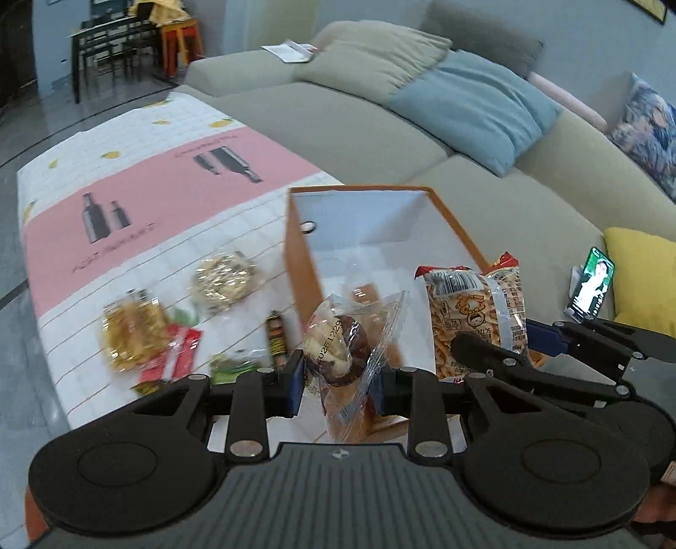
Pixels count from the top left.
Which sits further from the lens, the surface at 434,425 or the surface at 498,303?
the surface at 498,303

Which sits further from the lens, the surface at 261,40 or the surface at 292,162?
the surface at 261,40

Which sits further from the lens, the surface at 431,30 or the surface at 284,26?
the surface at 284,26

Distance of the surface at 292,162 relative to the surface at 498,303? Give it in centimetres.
56.9 centimeters

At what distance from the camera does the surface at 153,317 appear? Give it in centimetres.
32.2 centimeters

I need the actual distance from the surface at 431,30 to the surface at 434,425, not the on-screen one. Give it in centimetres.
140.7 centimeters

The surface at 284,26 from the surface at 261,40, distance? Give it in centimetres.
24.9 centimeters

